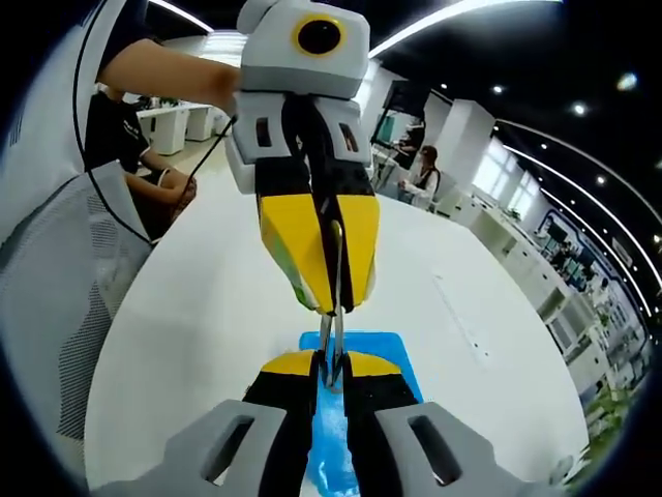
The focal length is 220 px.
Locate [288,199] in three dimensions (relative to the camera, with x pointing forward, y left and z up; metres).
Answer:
(0.082, 0.017, 0.021)

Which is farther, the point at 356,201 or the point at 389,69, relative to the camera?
the point at 389,69

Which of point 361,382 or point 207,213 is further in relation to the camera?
point 207,213

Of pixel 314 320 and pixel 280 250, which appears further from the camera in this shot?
pixel 314 320

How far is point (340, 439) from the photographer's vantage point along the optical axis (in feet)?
0.54

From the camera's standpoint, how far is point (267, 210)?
78 mm

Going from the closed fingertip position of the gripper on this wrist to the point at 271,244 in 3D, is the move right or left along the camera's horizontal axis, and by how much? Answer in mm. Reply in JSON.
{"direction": "left", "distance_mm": 29}

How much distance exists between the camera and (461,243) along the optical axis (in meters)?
0.79

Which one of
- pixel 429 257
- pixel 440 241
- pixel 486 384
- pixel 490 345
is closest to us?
pixel 486 384

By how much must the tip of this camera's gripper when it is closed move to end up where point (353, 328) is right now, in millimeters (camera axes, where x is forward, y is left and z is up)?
(173, -26, -45)

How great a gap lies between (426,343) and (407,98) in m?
1.95

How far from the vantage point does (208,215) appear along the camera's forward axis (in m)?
0.39

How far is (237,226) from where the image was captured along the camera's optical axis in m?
0.39

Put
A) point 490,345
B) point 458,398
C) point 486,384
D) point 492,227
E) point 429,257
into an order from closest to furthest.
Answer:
1. point 458,398
2. point 486,384
3. point 490,345
4. point 429,257
5. point 492,227

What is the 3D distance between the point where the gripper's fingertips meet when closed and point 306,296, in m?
0.07

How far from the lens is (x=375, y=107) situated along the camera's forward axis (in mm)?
3599

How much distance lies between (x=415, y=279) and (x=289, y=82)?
0.44 m

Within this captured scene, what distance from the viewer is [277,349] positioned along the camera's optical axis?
0.23m

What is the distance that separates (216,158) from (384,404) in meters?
3.30

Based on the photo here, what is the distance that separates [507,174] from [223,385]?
6322 mm

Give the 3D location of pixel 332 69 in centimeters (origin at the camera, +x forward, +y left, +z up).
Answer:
(9.5, 0.0, 10.8)

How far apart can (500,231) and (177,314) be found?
11.127 feet

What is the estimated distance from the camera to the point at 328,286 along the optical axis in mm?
80

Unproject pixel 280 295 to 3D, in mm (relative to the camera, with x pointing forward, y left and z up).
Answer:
(302, 73, -59)

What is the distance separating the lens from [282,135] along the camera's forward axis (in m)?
0.09

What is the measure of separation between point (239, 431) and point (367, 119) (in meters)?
4.66

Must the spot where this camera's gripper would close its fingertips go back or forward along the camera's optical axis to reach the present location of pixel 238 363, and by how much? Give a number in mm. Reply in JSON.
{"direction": "forward", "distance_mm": 77}
